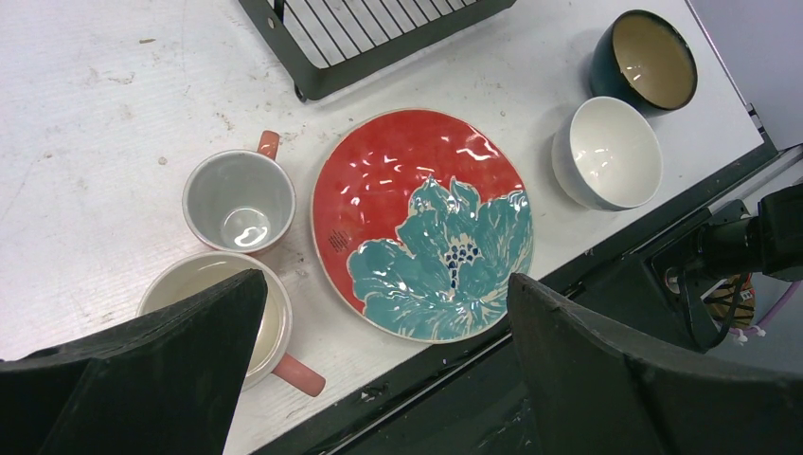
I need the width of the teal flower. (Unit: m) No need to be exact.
0.15 m
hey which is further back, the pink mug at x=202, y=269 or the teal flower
the teal flower
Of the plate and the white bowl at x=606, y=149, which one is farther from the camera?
the white bowl
